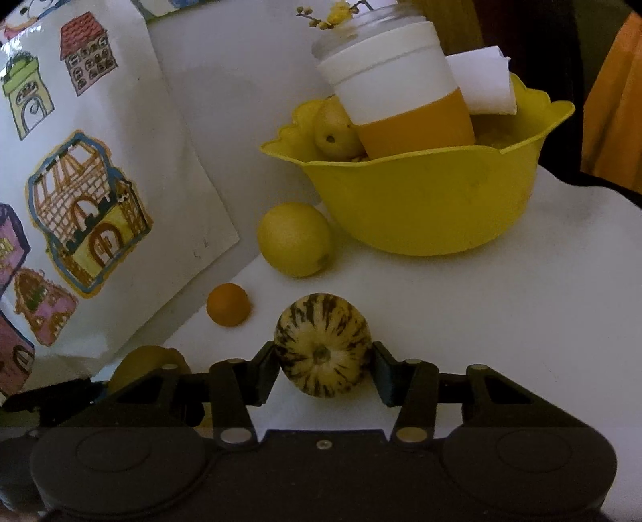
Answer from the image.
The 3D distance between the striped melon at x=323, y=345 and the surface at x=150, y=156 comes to 18.5 cm.
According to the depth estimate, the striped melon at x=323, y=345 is 12.0 cm from the camera.
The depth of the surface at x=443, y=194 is 13.7 cm.
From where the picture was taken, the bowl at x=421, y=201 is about 14.4 cm away.
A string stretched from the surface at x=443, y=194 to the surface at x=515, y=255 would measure 9.6 cm.
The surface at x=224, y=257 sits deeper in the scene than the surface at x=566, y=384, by 14.1 cm.
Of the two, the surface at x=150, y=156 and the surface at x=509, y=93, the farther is the surface at x=150, y=156.
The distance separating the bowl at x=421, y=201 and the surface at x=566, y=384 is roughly 13.1 cm.
